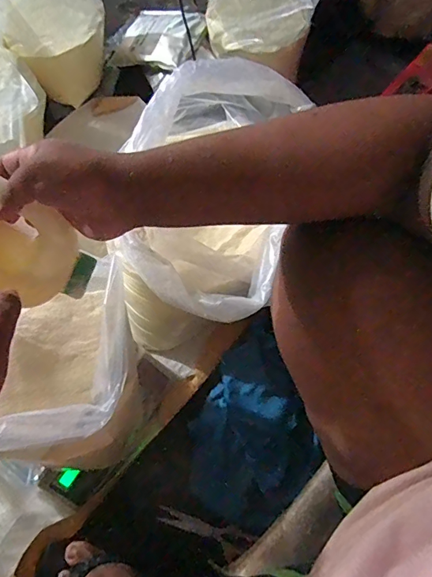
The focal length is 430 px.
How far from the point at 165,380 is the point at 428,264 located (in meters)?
0.544

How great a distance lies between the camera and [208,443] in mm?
765

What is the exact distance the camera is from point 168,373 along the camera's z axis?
0.792 m

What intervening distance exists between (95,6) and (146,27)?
0.155 m

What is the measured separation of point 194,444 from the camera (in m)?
0.767

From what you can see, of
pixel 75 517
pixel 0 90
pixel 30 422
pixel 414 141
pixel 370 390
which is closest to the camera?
pixel 414 141

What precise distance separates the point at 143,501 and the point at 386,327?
0.555 meters

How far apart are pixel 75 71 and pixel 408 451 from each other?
1110 millimetres

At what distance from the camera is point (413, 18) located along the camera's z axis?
1.116m

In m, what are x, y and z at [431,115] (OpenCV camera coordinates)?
(0.156, -0.126, 0.312)

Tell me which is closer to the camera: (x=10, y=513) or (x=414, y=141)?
(x=414, y=141)

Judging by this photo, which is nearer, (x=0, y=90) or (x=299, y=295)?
(x=299, y=295)

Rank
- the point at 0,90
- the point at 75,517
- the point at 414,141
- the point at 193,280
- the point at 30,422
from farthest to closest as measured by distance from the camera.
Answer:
the point at 0,90
the point at 75,517
the point at 193,280
the point at 30,422
the point at 414,141

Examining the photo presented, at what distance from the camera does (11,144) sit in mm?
836

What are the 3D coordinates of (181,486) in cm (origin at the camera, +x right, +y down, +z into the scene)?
(-5.9, 33.7, 74.0)

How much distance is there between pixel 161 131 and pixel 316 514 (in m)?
0.565

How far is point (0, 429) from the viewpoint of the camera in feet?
1.588

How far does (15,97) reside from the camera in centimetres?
85.5

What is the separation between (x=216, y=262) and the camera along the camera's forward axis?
651 millimetres

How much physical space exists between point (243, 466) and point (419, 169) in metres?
0.586

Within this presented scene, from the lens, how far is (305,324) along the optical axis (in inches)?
15.37

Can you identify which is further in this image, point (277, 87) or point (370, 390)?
point (277, 87)

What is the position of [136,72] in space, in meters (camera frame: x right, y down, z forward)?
(-0.213, -0.575, 1.099)
